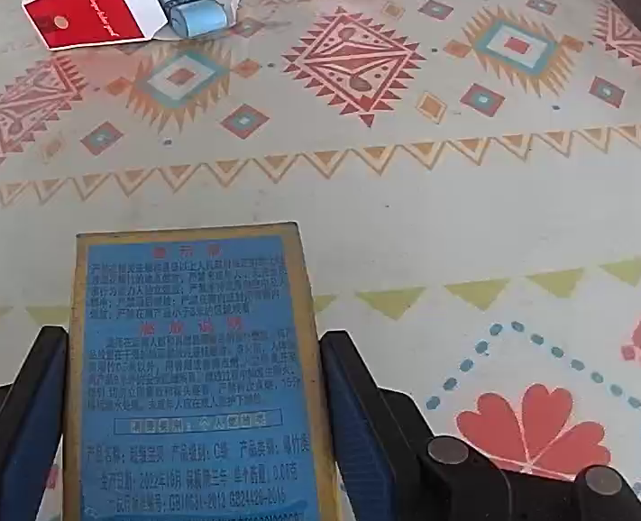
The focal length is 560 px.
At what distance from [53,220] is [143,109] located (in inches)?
3.12

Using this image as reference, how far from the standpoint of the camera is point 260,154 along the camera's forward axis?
0.23 metres

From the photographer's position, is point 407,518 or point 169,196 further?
point 169,196

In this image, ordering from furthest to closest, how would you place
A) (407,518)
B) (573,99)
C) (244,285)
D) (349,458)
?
1. (573,99)
2. (244,285)
3. (349,458)
4. (407,518)

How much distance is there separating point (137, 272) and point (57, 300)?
3.83 inches

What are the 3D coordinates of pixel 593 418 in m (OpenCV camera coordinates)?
(0.089, 0.051, 0.156)

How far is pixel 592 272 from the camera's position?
18.8 centimetres

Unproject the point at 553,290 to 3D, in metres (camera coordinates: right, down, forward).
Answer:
(0.084, 0.012, 0.186)

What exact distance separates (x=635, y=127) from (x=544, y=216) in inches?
3.31

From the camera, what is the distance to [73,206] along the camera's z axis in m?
0.22

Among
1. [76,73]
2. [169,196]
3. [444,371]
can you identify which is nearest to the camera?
[444,371]

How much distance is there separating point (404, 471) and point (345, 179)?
158 millimetres

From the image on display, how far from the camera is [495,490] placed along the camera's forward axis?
74 mm

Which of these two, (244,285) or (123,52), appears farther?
(123,52)

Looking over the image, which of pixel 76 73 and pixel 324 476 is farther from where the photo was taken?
pixel 76 73

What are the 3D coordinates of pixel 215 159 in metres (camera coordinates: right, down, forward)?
(-0.045, -0.044, 0.236)

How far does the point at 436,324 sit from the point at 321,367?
0.262 feet

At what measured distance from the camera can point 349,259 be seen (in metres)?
0.20

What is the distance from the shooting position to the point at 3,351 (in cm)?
18.0

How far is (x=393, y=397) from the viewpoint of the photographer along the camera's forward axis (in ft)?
0.31

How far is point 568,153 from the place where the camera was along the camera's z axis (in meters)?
0.22

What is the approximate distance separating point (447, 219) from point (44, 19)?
10.60 inches

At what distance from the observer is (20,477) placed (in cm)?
7.1
